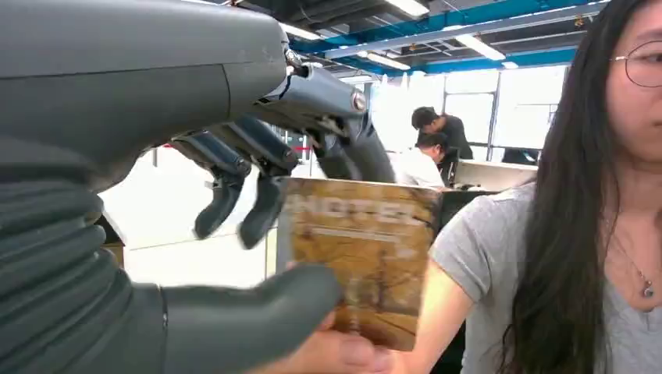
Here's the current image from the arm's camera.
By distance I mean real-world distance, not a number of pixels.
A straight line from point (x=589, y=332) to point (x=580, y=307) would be 33 millimeters long.
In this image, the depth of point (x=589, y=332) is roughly 419 millimeters.
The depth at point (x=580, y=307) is 422 millimeters.
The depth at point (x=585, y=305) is 420 millimeters.
